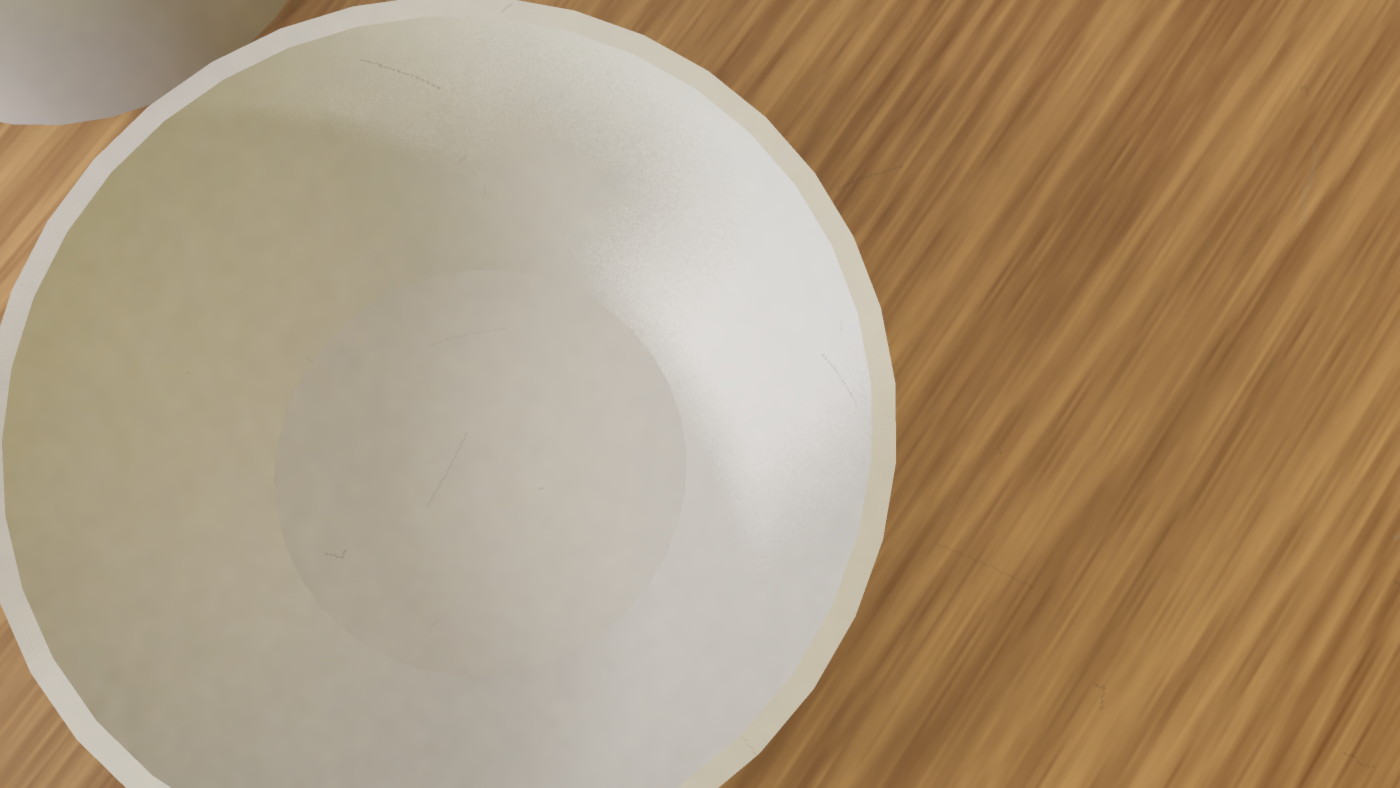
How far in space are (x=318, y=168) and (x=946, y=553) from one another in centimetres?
10.7

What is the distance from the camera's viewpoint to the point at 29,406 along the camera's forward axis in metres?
0.186

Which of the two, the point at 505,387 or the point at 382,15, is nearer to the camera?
the point at 382,15

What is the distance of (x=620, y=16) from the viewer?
0.780 ft

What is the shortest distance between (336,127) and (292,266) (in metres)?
0.022

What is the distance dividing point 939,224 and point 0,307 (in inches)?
5.72

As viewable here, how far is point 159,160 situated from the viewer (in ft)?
0.637

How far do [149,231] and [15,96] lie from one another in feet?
0.145

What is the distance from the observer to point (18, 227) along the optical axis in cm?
22.9

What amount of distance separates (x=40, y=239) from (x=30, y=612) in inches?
1.85

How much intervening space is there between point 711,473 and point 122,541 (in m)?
0.081

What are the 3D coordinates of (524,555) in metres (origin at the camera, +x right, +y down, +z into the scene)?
(-0.025, 0.023, 0.214)

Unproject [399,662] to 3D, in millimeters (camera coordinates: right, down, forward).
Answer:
(-43, 38, 210)

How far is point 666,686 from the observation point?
0.199 m

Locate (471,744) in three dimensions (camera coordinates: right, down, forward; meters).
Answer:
(-0.031, 0.047, 0.200)

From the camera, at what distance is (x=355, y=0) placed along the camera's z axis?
0.238 metres

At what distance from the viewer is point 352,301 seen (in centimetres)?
22.1

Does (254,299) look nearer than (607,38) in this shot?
No

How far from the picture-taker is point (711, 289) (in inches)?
8.37

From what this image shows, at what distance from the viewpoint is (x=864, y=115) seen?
23.4 cm
